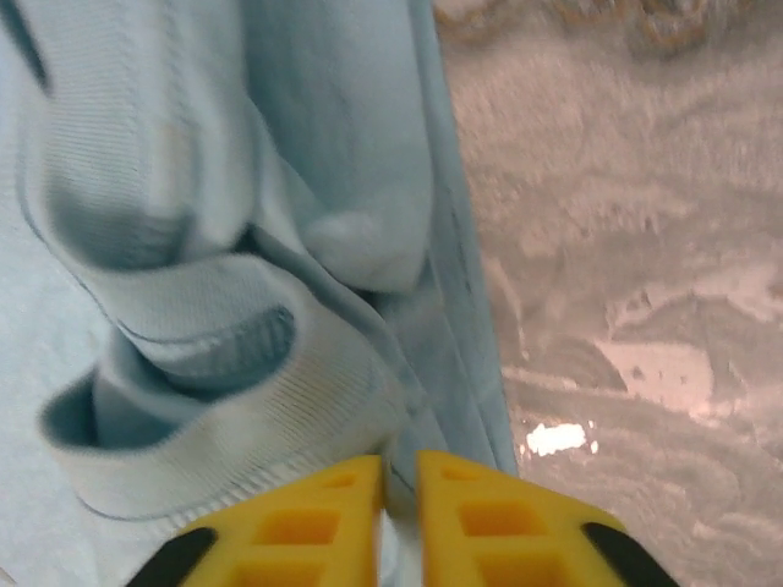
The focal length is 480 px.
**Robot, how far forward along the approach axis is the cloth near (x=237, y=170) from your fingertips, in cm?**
2.8 cm

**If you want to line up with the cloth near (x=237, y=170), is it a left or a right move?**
Left

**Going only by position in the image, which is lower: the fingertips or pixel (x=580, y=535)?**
Pixel (x=580, y=535)

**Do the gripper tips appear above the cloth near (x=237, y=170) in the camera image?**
No

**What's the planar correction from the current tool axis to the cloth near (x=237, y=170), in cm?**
Left by 3.2 cm, up by 5.3 cm

